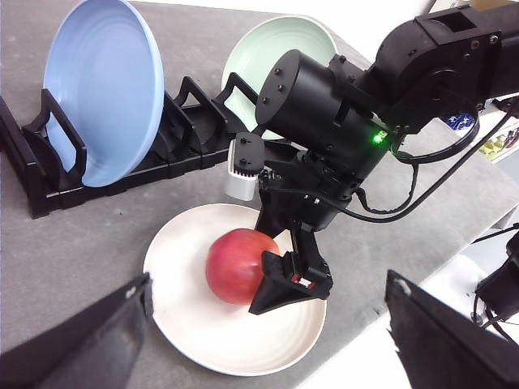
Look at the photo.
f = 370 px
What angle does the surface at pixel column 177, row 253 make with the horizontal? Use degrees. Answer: 16
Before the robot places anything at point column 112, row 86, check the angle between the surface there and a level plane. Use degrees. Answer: 71
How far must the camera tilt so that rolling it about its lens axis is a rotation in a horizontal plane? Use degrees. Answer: 47
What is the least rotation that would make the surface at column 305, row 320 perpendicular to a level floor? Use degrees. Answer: 63
